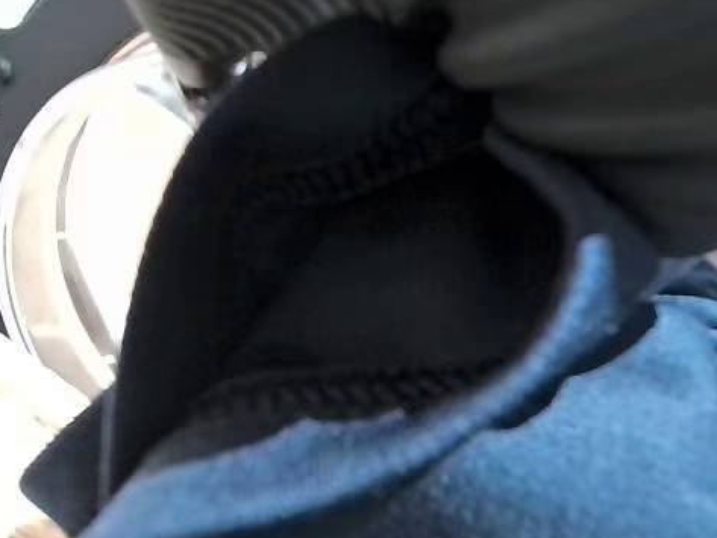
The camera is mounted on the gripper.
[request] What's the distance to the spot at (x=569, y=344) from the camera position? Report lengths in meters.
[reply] From the viewpoint of this photo, the spot at (x=569, y=344) is 0.061 m away.
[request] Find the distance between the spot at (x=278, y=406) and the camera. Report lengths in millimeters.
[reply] The camera sees the spot at (x=278, y=406) at a depth of 59 mm.
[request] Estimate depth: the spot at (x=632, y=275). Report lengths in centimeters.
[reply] In camera coordinates, the spot at (x=632, y=275) has a depth of 6.5 cm.
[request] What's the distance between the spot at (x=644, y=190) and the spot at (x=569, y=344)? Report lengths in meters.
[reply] Straight-line distance, the spot at (x=644, y=190) to the spot at (x=569, y=344): 0.021 m.
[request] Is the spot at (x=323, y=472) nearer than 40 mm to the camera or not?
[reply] No.
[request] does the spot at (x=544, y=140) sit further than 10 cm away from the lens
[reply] No.
